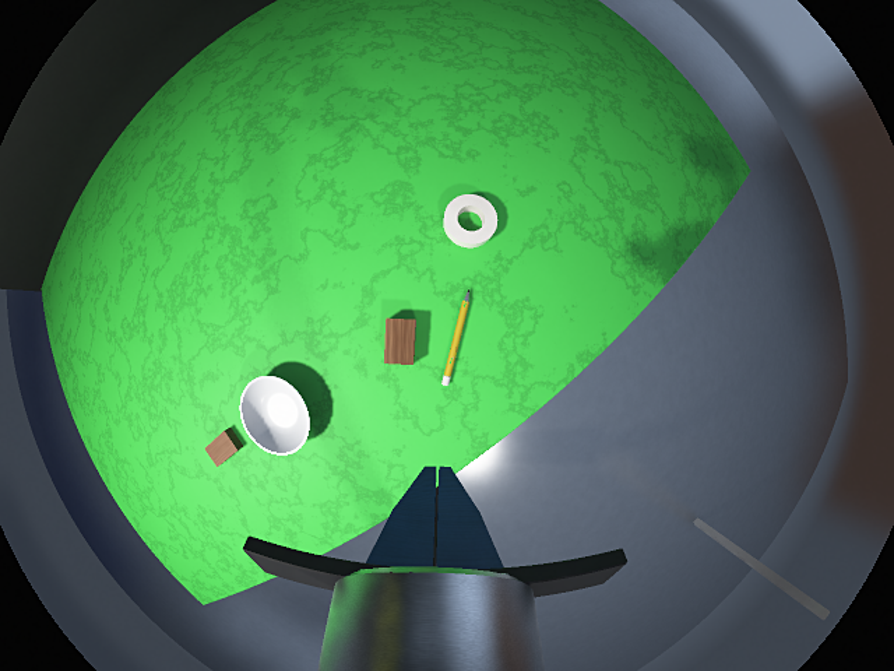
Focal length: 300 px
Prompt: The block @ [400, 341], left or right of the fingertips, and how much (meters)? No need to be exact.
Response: Close to 0.05m to the left.

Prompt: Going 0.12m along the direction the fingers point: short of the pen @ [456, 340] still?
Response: yep

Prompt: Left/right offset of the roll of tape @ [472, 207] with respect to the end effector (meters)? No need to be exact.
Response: Roughly 0.03m to the right.

